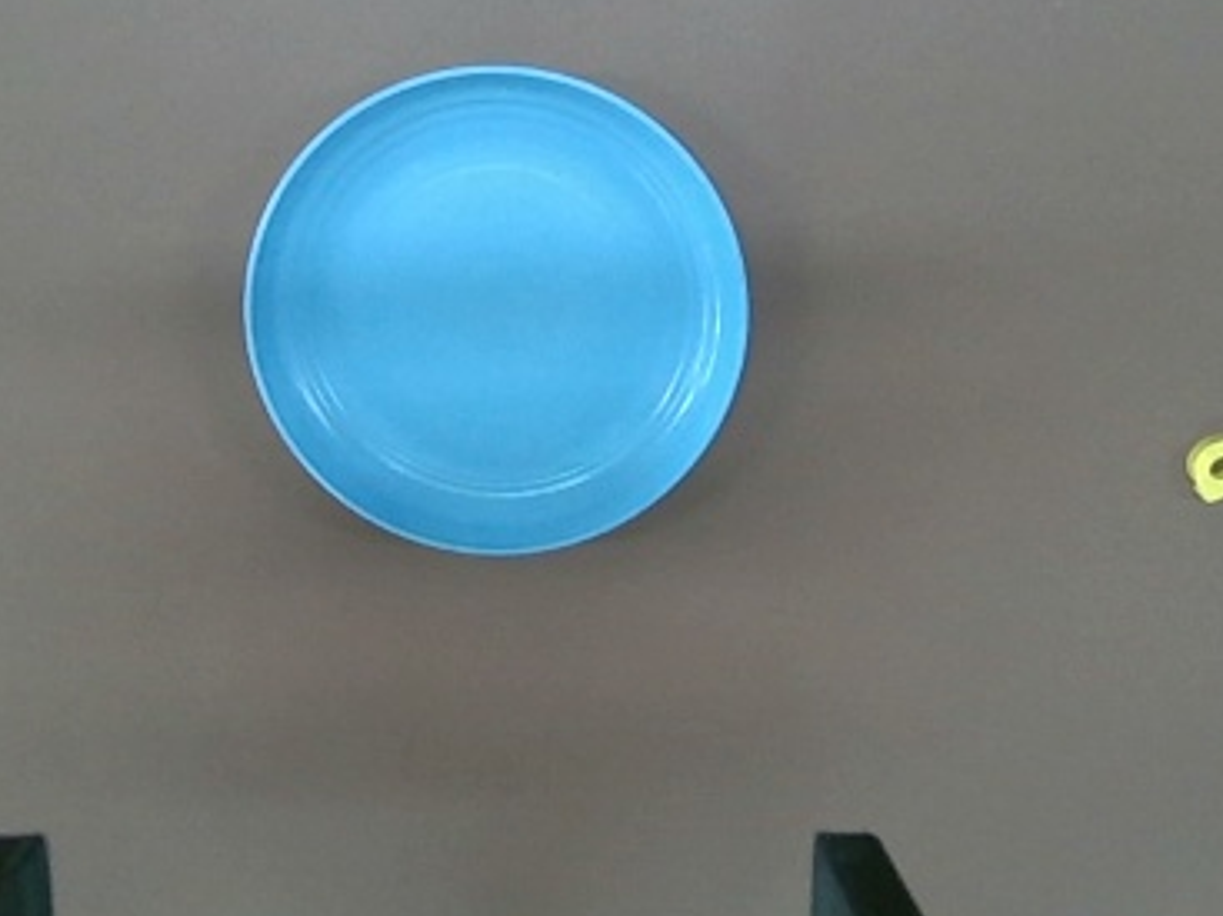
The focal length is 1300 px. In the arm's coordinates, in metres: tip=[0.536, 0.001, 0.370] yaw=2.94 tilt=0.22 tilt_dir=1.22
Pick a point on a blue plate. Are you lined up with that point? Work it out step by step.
Blue plate: pixel (494, 268)
Spot straight below the gripper: (520, 253)
Offset right in the image ≈ -0.011 m
Offset up in the image ≈ -0.006 m
Image right, in the arm's axes = (cos(yaw), sin(yaw)) = (cos(2.94), sin(2.94)) = (-0.980, 0.200)
Image up, in the arm's axes = (-sin(yaw), cos(yaw)) = (-0.200, -0.980)
Move = offset right × image right + offset up × image up = -0.011 × (-0.980, 0.200) + (-0.006) × (-0.200, -0.980) = (0.012, 0.004) m
Target = tip + move = (0.536, 0.001) + (0.012, 0.004) = (0.548, 0.005) m
Distance to move = √(0.012² + 0.004²) = 0.013 m
Lined up (within 0.02 m)? 0.013 < 0.02, so yes
